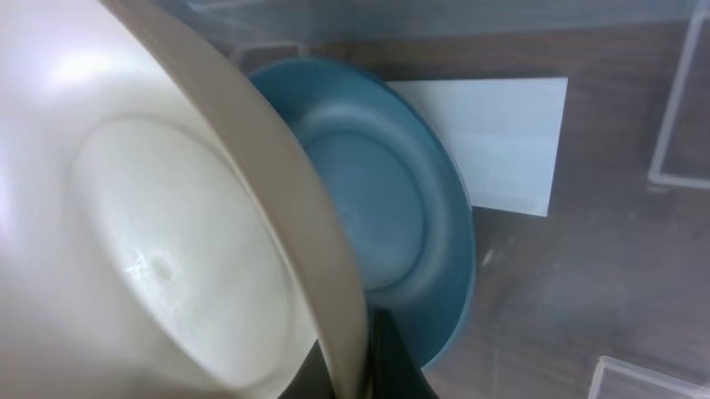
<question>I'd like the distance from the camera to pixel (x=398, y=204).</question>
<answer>23.9 cm</answer>
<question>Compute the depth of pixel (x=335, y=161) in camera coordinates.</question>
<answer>25.6 cm</answer>
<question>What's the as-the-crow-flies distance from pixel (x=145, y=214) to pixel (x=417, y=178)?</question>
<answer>15.1 cm</answer>
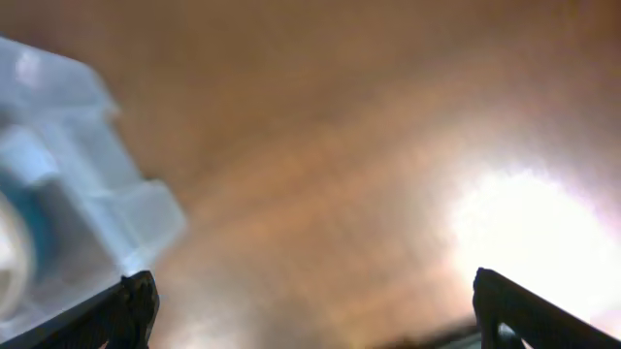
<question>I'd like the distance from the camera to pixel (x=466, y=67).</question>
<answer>33.1 cm</answer>
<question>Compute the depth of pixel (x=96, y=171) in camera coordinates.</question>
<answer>33.1 cm</answer>
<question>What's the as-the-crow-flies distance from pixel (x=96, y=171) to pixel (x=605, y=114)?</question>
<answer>54.4 cm</answer>
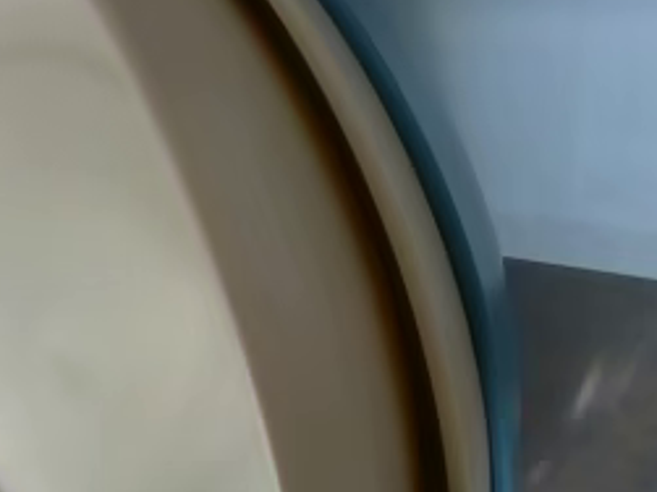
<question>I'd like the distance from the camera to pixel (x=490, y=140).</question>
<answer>15.0 cm</answer>
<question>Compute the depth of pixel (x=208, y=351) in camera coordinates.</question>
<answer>16.5 cm</answer>
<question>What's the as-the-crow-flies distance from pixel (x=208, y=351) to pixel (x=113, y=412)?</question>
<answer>3.4 cm</answer>
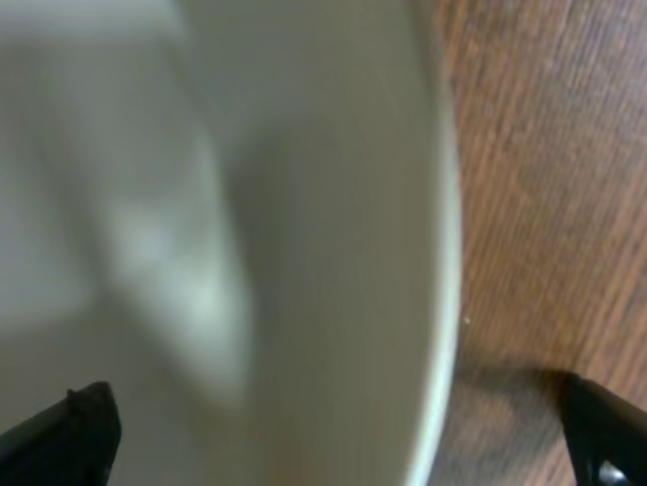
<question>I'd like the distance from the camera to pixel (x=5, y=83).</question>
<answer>9.6 cm</answer>
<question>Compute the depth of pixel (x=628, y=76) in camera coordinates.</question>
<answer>7.4 cm</answer>
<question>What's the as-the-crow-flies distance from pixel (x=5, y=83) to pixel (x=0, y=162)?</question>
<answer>1.7 cm</answer>
